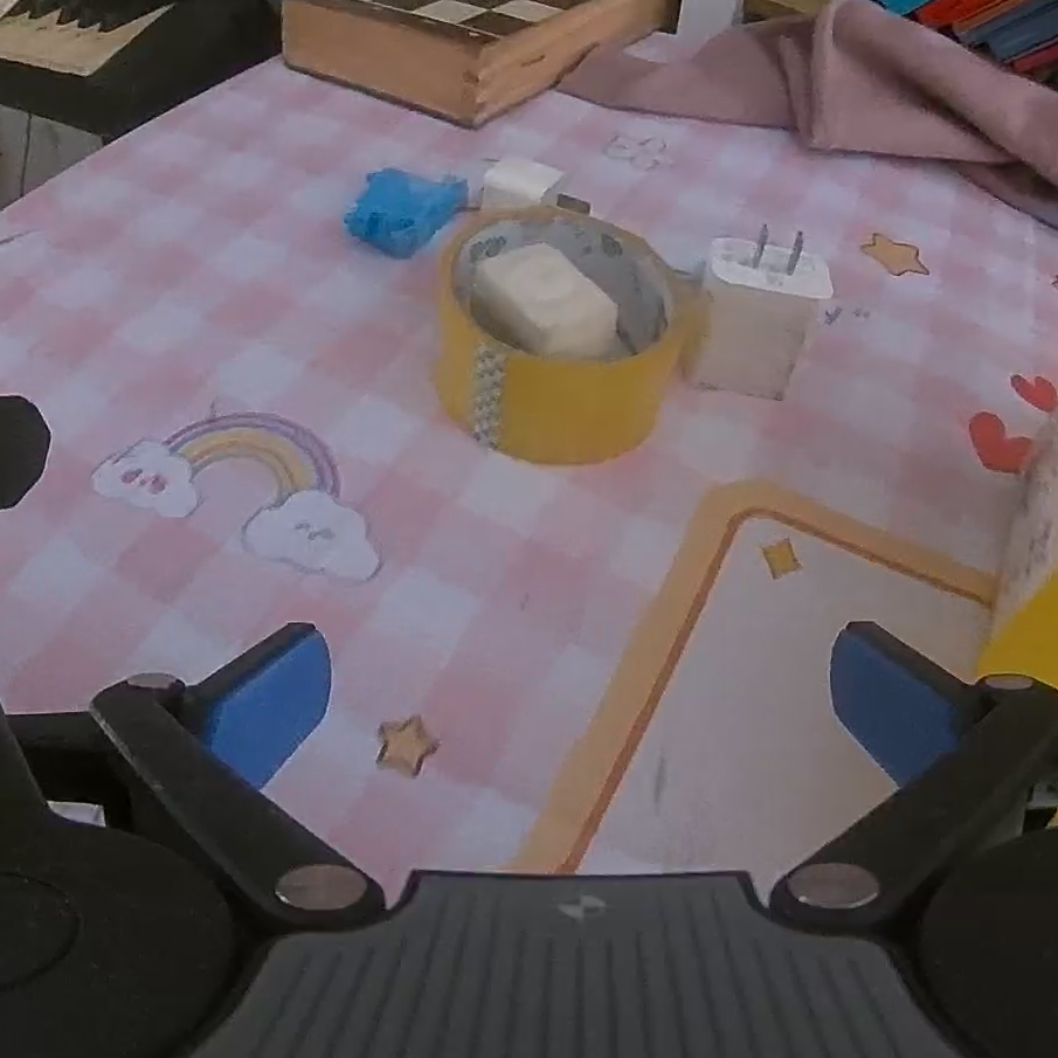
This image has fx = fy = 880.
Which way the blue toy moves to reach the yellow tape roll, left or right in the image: right.
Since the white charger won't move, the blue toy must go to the right in the image to meet it.
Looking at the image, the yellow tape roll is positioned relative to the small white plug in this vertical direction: down.
